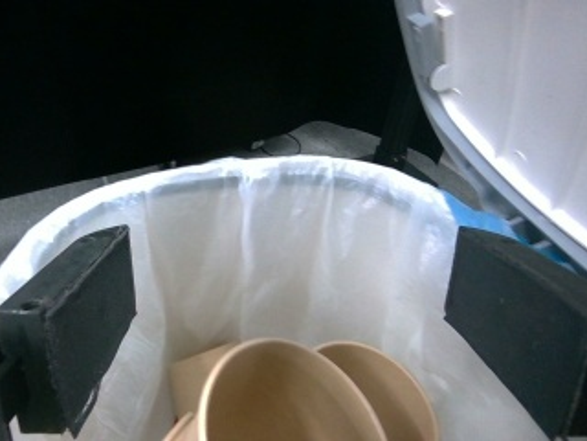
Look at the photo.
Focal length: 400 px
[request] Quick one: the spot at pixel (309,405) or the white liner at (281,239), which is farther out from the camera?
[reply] The white liner at (281,239)
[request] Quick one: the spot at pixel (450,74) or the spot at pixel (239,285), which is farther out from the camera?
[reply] The spot at pixel (239,285)
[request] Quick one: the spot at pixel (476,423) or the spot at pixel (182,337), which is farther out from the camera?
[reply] The spot at pixel (182,337)
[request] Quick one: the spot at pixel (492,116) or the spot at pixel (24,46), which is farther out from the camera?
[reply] The spot at pixel (24,46)
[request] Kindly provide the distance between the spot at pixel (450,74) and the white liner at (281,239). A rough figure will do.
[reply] Approx. 12 centimetres
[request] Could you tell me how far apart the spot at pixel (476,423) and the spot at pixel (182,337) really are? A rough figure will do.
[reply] Approx. 17 centimetres
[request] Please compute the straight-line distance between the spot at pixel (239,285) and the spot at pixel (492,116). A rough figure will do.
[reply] Approx. 16 centimetres
